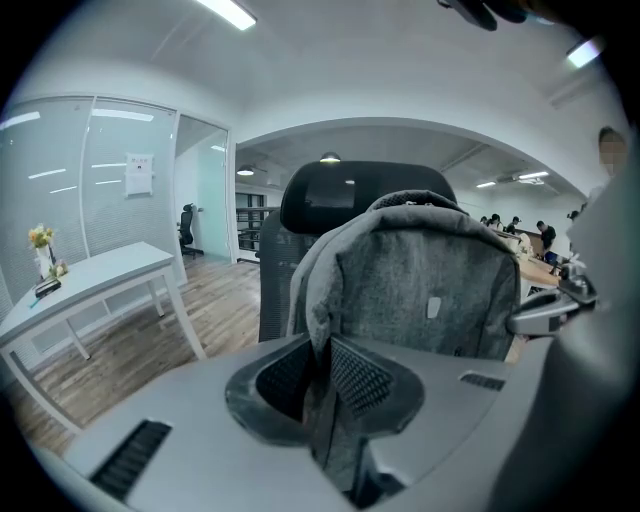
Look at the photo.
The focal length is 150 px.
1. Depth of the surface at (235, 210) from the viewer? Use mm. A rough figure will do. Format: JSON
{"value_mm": 2422}
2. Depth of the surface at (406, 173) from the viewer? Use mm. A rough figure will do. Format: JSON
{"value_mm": 256}
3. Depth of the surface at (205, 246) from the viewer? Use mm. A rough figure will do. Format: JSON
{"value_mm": 2785}
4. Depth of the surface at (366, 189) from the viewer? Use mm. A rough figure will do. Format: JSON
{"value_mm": 284}
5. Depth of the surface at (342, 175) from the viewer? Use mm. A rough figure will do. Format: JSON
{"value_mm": 293}
